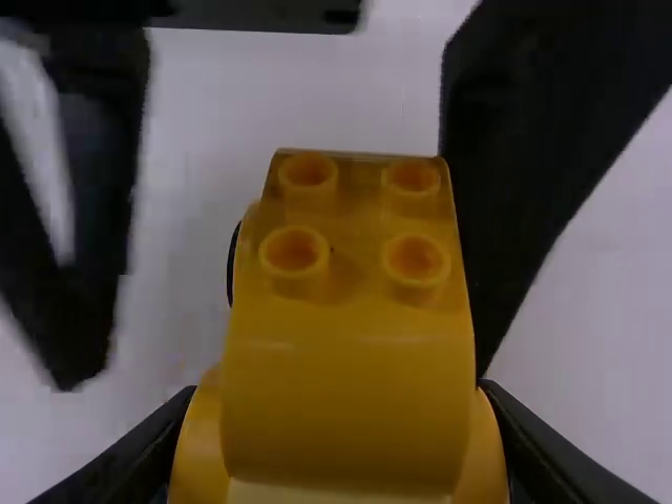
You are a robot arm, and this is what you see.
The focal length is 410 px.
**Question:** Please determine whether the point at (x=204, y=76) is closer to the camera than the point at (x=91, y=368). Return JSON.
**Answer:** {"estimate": false}

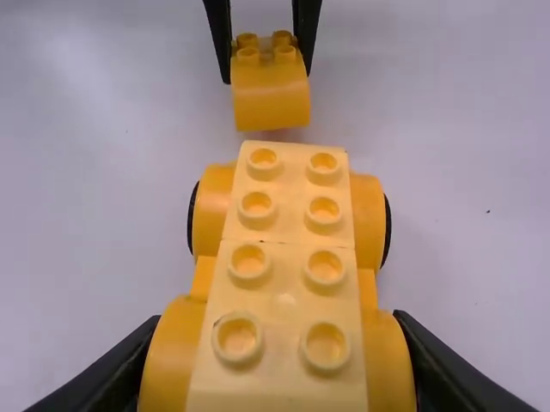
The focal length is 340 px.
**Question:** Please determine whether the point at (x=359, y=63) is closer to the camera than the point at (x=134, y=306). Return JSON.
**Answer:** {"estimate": false}

